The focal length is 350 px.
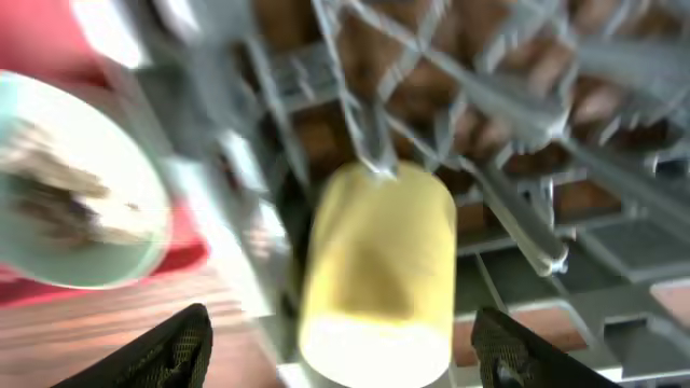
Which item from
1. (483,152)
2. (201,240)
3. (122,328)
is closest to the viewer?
(483,152)

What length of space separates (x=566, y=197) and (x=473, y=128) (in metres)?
0.072

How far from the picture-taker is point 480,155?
181 mm

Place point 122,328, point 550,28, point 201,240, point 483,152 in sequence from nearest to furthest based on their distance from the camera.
point 550,28, point 483,152, point 201,240, point 122,328

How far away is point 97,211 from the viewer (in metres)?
0.202

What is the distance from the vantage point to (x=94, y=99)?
0.551ft

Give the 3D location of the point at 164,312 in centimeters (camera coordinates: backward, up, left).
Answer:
(-25.0, -8.6, 12.7)

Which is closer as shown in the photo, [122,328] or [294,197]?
[294,197]

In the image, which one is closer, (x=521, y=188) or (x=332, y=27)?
(x=332, y=27)

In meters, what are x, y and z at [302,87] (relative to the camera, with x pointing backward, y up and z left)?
(-0.167, 0.050, 0.019)

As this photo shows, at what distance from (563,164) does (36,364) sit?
412mm

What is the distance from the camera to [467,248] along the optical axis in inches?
8.34

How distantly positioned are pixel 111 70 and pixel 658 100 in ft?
0.857

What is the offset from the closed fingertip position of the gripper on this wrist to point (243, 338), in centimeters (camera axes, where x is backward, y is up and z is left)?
(-16.7, -7.5, 7.4)

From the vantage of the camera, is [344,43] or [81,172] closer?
[344,43]

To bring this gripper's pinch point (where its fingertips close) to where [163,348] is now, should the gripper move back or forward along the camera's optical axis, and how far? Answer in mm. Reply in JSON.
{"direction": "back", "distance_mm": 24}

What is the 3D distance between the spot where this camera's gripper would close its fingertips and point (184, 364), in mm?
39

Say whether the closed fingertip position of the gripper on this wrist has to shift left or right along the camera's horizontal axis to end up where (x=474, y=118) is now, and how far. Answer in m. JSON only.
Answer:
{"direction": "right", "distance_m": 0.066}

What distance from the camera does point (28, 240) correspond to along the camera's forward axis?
19.5 cm

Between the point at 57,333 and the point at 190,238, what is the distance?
15.7 centimetres

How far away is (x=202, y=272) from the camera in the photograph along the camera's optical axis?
229mm

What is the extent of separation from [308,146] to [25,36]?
0.138m

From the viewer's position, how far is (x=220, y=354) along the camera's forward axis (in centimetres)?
27.2

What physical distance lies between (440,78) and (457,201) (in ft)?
0.227

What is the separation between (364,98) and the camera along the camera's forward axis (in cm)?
16.8

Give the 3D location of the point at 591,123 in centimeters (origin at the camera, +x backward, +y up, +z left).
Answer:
(-17.2, 3.5, -12.4)

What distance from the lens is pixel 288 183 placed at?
0.183 metres
